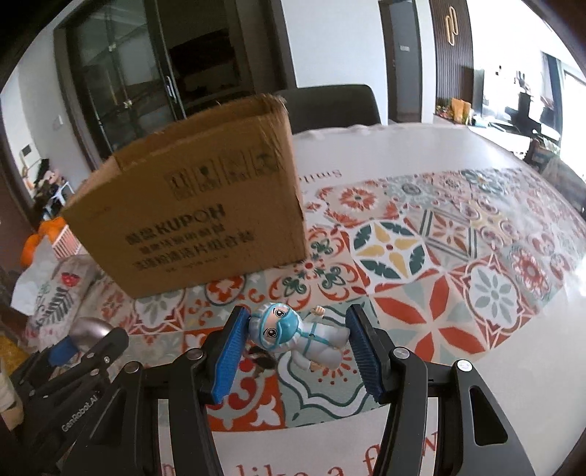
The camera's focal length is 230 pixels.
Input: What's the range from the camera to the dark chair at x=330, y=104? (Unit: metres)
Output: 0.638 metres or so.
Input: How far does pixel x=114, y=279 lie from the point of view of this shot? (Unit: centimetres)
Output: I'd say 20.2 centimetres.
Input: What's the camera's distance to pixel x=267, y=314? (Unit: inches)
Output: Close to 4.1 inches.
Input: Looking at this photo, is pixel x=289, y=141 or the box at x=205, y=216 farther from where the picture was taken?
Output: The box at x=205, y=216 is the farther one.
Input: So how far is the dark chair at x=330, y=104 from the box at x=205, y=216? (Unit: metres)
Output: About 0.686 metres, straight-line.
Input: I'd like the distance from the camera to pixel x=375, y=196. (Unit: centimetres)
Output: Roughly 30.1 centimetres from the viewpoint.
